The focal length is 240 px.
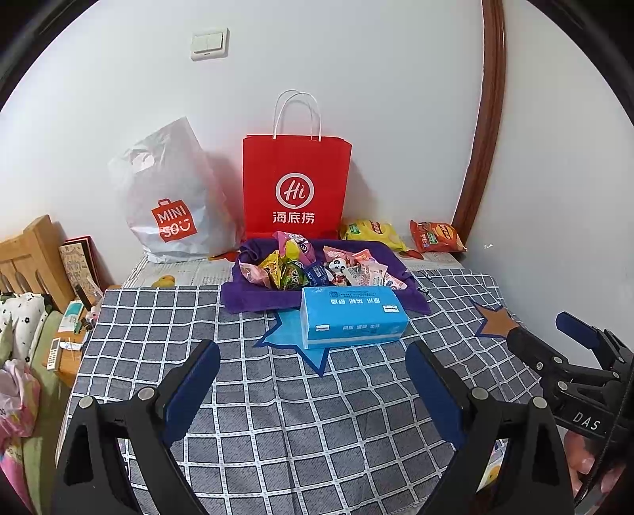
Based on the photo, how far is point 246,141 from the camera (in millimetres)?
428

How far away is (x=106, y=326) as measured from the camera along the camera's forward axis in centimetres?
31.6

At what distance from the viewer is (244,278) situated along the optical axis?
432 millimetres

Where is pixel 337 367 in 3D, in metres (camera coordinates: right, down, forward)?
(0.035, 0.133, 0.331)

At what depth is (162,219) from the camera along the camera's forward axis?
0.45 metres

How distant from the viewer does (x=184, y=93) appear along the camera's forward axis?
39.9 centimetres

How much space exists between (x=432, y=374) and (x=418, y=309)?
39.3 centimetres

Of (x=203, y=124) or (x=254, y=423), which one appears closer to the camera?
(x=254, y=423)

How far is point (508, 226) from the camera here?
54.0 centimetres

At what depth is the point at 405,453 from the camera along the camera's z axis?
0.729 ft

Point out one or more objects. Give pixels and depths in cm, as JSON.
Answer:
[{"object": "checked cloth", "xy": [277, 415], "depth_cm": 25.7}]

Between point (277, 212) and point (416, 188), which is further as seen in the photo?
point (416, 188)

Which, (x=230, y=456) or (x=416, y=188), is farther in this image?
(x=416, y=188)

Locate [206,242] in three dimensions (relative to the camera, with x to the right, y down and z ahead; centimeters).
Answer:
(-24.0, -7.2, 50.9)

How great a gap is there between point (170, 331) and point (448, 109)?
2.875 feet

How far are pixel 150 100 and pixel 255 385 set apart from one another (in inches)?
26.29

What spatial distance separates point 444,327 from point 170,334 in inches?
19.09

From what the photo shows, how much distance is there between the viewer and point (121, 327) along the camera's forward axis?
1.068 ft
